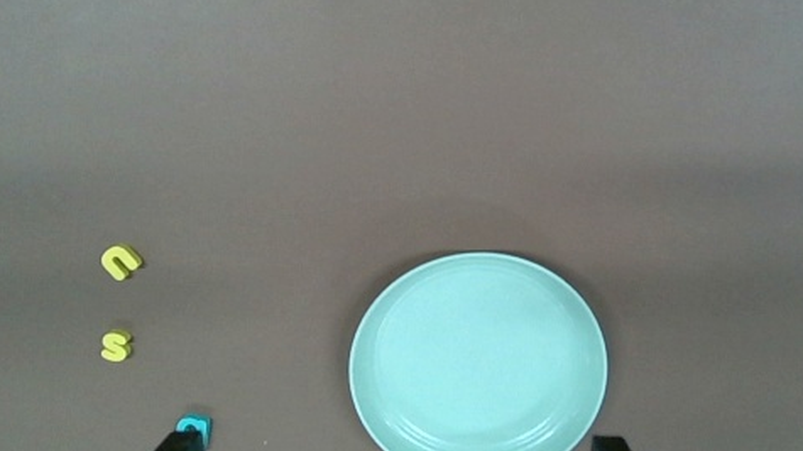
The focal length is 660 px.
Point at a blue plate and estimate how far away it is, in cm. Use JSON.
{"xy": [479, 360], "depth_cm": 52.2}
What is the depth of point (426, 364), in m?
0.523
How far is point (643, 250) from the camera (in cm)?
50.0
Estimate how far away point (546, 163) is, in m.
0.484
